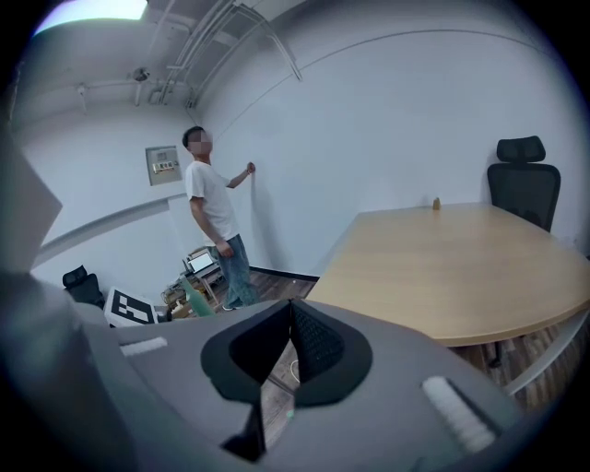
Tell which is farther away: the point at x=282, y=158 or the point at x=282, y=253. the point at x=282, y=253
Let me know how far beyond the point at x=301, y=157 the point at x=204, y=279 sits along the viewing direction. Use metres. around 0.35 meters
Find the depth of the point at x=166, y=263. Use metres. around 1.53 meters
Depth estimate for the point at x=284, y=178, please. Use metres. around 1.29 meters
